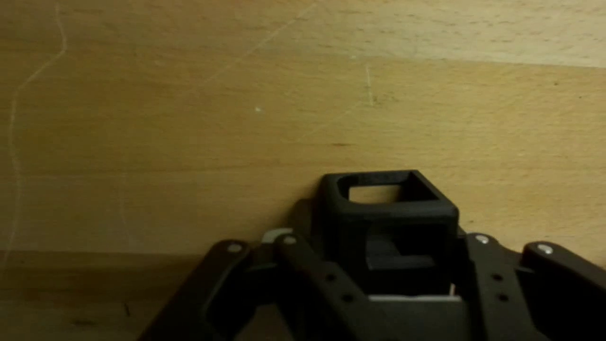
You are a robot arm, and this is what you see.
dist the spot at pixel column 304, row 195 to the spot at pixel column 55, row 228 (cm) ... 11
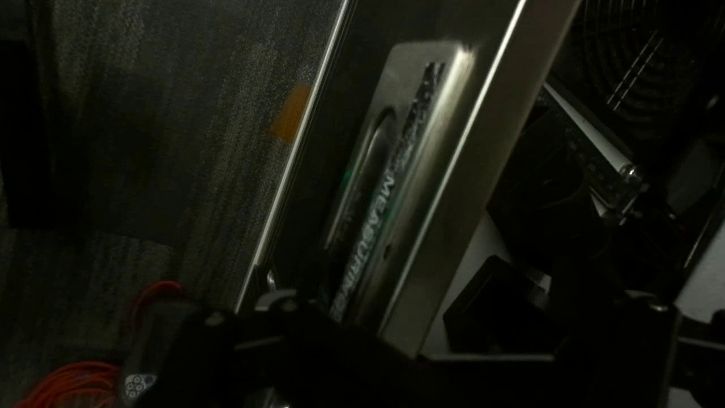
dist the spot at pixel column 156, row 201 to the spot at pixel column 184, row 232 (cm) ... 9
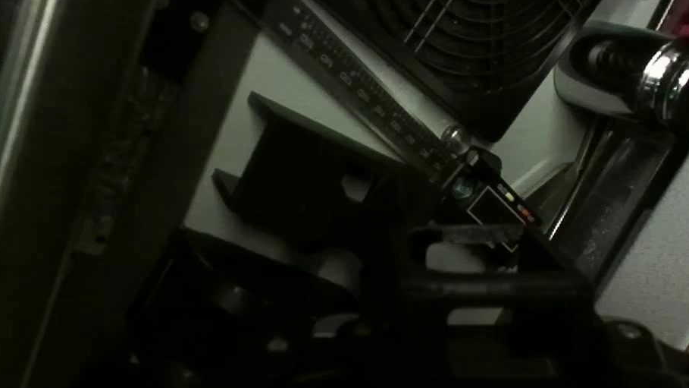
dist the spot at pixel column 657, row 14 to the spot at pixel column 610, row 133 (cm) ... 6
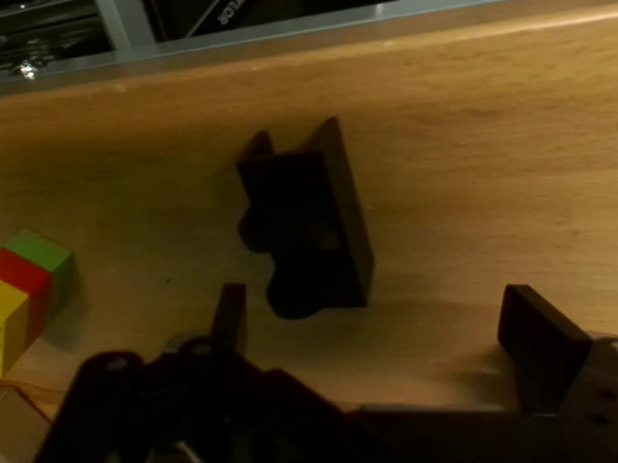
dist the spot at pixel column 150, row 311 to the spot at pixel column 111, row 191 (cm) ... 8
